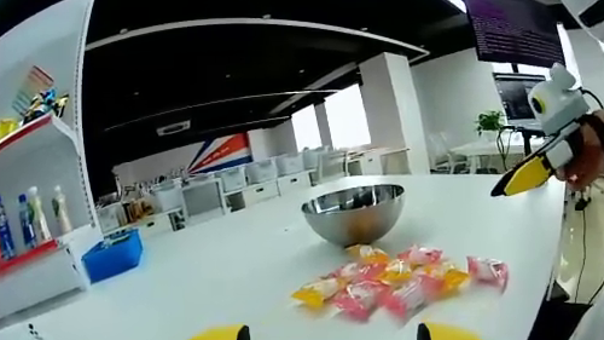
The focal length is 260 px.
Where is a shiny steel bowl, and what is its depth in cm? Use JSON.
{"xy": [353, 215], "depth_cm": 39.6}
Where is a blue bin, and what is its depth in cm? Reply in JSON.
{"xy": [117, 254], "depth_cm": 54.8}
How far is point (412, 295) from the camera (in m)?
0.260
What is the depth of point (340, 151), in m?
3.088
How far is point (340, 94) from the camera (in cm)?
523.9
